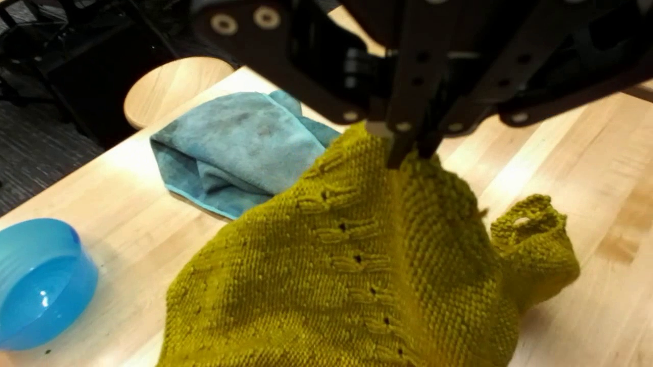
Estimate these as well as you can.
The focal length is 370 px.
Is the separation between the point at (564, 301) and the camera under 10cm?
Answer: No
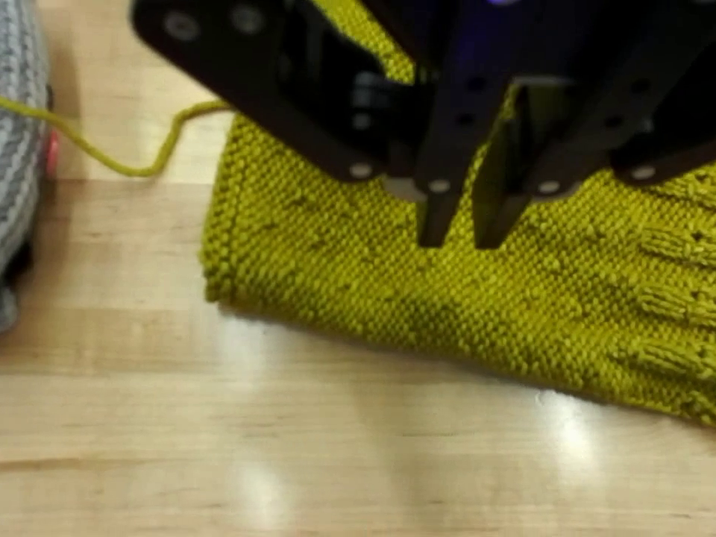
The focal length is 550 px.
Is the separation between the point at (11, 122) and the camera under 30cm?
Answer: Yes
